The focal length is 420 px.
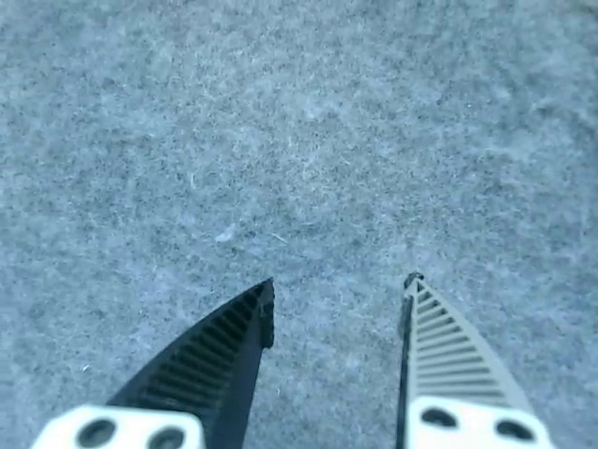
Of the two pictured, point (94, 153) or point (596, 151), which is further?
point (94, 153)

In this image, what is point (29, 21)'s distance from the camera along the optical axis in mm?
164

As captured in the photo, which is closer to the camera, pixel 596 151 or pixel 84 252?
pixel 596 151

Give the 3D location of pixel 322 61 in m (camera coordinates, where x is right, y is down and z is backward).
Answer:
(0.008, -0.058, -0.148)

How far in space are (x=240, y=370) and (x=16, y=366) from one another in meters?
0.117

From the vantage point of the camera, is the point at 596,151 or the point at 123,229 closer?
the point at 596,151

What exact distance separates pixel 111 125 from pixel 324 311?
10.5cm

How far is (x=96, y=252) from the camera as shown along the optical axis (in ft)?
0.526

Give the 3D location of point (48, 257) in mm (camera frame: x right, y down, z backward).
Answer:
(-97, 12, -163)

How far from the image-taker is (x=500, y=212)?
0.460 ft

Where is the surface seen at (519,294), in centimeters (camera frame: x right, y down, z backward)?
(7.2, 2.2, -13.9)

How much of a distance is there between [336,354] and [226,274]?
4.8 cm

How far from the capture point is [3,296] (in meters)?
0.165

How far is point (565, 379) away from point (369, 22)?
0.135 m

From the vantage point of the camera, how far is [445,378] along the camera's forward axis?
87 millimetres

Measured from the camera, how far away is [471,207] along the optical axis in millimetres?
141

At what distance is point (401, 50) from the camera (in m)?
0.145

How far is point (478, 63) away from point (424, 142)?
0.031 m

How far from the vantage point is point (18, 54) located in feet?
0.540

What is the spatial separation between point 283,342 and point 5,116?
0.139m

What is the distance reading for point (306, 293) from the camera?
0.149 metres
